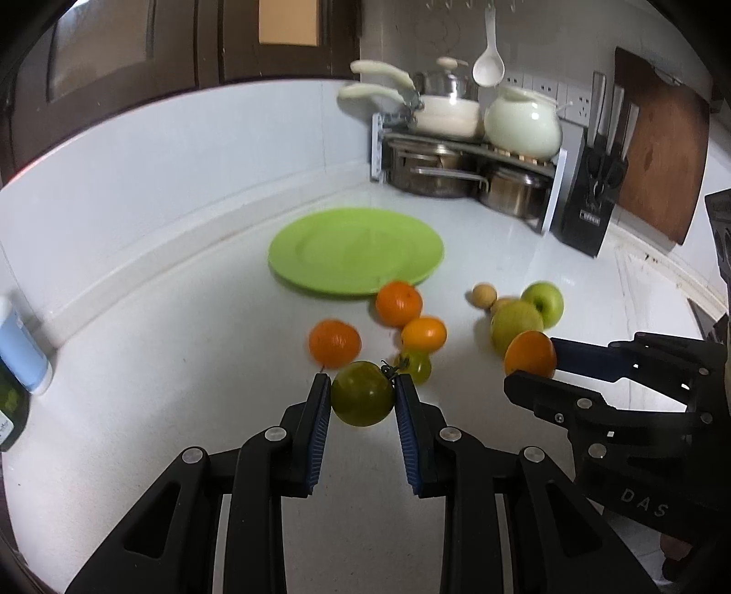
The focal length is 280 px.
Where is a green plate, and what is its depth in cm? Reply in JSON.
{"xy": [320, 256], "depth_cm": 34.2}
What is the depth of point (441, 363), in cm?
22.6
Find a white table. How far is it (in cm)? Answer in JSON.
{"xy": [160, 366], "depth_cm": 21.5}
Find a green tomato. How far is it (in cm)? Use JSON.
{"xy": [362, 393], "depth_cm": 10.8}
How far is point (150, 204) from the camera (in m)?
0.290
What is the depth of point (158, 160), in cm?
26.7
